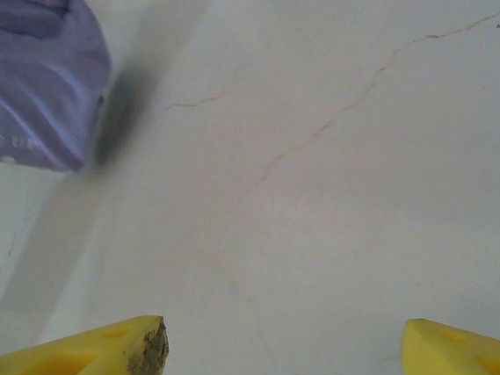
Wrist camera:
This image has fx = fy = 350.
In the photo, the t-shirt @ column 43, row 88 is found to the left of the gripper.
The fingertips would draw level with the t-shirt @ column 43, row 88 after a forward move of 246 mm.
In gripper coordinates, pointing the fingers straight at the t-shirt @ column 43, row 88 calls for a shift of 212 mm to the left and 33 mm up.
